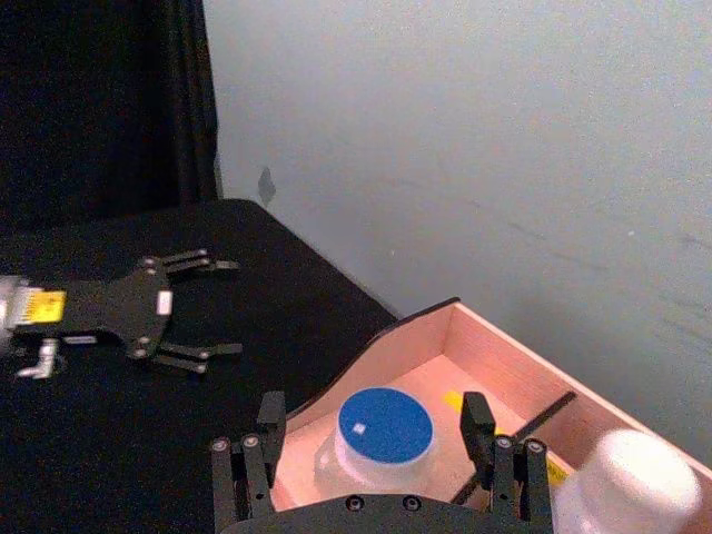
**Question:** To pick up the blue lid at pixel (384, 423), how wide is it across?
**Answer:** Approx. 4.9 centimeters

